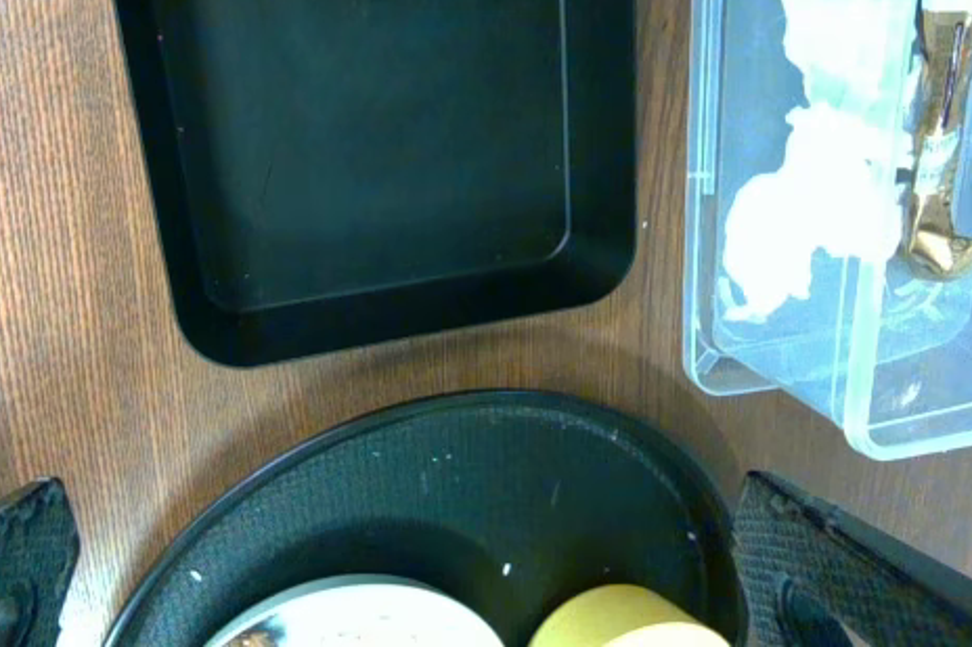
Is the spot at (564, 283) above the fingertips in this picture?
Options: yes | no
yes
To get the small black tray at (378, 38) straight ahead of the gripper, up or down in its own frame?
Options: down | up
up
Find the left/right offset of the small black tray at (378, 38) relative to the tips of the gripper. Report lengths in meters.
left 0.014 m
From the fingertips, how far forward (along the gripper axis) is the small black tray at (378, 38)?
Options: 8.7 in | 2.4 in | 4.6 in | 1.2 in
8.7 in
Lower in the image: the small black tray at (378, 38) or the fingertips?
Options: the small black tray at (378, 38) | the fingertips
the fingertips
